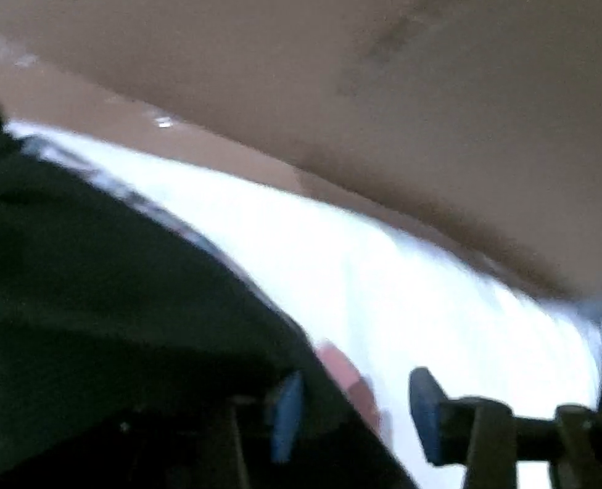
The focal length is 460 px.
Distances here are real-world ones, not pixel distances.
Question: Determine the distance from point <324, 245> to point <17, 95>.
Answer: Approximately 15.2 cm

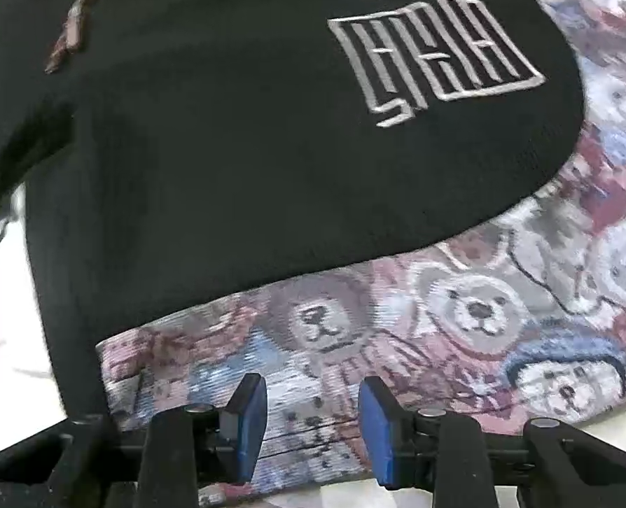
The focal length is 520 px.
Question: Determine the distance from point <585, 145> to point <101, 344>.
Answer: Approximately 22.1 cm

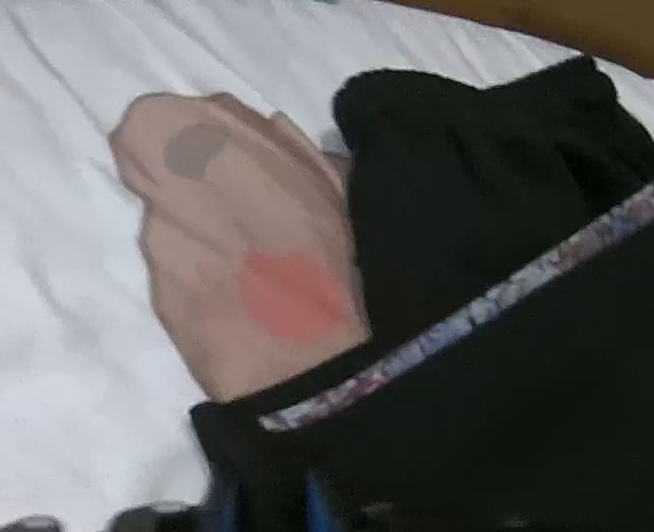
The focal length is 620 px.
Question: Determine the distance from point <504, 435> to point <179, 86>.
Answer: Approximately 19.1 cm

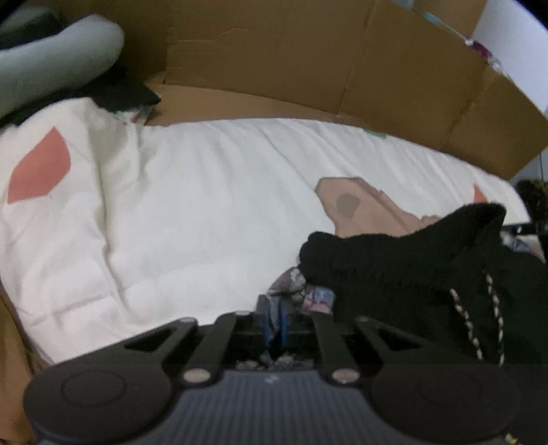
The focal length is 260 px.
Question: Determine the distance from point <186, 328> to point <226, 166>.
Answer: Approximately 17.2 cm

